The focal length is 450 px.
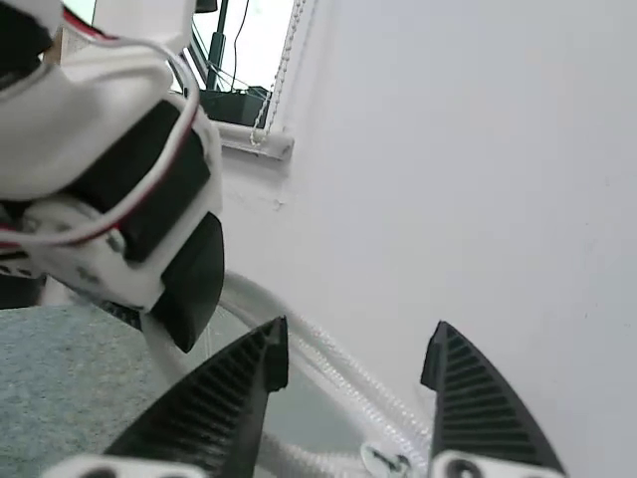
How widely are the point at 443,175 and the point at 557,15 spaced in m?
0.17

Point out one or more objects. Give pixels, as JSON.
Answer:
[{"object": "zip", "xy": [343, 386]}]

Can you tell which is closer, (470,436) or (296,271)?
(470,436)

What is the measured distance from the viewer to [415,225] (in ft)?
1.54

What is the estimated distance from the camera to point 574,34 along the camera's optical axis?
38.2 centimetres

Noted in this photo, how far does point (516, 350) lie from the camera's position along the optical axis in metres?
0.40

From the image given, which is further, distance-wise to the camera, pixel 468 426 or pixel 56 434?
pixel 56 434

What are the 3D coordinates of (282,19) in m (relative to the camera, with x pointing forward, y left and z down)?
(0.607, 0.062, -0.297)

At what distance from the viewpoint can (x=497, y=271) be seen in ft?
1.35

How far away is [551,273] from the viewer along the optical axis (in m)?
0.38

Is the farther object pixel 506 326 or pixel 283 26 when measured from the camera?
pixel 283 26

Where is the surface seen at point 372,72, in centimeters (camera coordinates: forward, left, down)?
(51.0, -5.1, -19.0)

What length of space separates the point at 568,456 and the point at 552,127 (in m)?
0.27

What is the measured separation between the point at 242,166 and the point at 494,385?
595 mm

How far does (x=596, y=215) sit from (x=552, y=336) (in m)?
0.10

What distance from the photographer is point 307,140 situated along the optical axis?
57.0 centimetres

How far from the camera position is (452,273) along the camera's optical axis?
44.0cm

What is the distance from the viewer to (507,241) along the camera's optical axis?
0.41 m
